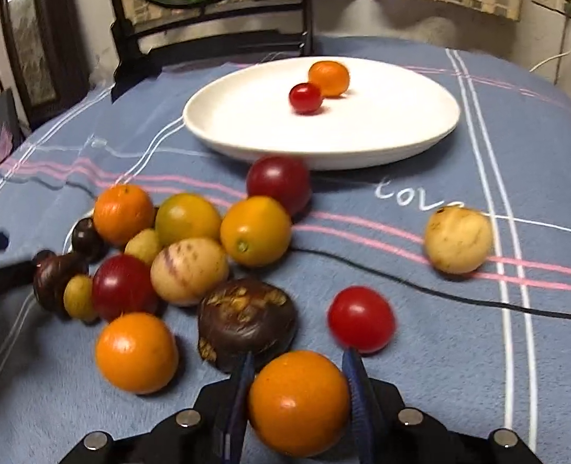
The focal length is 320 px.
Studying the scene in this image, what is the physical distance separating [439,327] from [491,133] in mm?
220

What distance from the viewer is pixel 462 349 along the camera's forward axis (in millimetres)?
127

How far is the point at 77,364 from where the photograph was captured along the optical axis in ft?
0.471

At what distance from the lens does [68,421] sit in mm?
119

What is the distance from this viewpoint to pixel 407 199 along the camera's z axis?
20.4 centimetres

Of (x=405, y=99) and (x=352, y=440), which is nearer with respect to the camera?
(x=352, y=440)

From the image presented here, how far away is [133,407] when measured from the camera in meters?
0.125

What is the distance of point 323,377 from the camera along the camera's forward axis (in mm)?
89

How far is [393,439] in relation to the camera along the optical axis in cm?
6.3

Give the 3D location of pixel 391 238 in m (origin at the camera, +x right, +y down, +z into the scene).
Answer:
(0.062, 0.003, 0.182)

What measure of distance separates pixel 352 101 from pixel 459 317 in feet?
0.842

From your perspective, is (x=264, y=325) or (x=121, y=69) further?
(x=121, y=69)

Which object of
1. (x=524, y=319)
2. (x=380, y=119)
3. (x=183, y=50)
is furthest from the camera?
(x=183, y=50)

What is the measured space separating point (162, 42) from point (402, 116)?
130.1cm

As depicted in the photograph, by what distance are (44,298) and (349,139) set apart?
25.1 cm

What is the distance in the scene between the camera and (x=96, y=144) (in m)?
0.315

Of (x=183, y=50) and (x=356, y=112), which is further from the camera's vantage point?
(x=183, y=50)

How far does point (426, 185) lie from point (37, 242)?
1.065 ft

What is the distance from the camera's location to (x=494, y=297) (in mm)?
142

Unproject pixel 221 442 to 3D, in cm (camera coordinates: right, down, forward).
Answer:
(-1.6, 4.9, 6.4)

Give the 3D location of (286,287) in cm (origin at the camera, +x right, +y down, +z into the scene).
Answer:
(0.0, 2.9, 16.6)

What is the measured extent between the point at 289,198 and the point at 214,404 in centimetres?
12.8

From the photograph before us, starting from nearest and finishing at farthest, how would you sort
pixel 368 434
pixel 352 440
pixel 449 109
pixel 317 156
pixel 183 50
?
pixel 368 434 → pixel 352 440 → pixel 317 156 → pixel 449 109 → pixel 183 50
